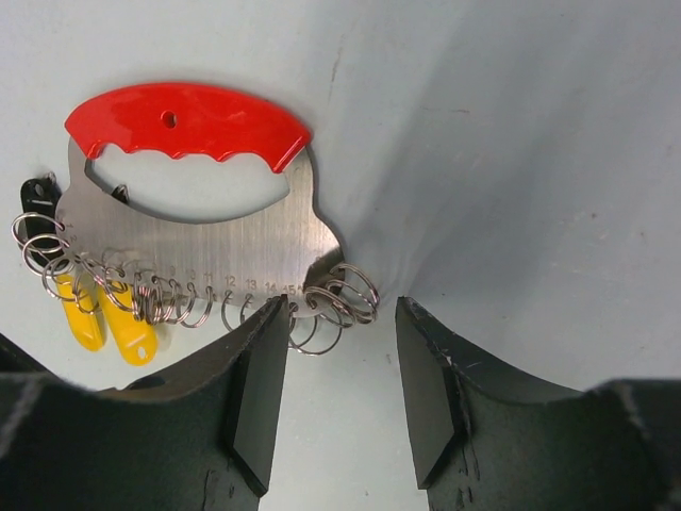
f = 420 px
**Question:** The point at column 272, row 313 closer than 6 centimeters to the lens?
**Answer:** No

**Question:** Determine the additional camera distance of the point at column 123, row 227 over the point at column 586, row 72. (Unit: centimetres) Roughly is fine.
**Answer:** 7 centimeters

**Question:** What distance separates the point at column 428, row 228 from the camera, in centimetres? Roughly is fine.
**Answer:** 15 centimeters

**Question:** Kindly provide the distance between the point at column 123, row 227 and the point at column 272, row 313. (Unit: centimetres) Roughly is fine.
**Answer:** 11 centimeters

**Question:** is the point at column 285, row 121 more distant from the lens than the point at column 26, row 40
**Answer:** No

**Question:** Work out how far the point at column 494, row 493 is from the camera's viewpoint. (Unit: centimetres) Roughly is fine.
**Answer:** 6 centimeters

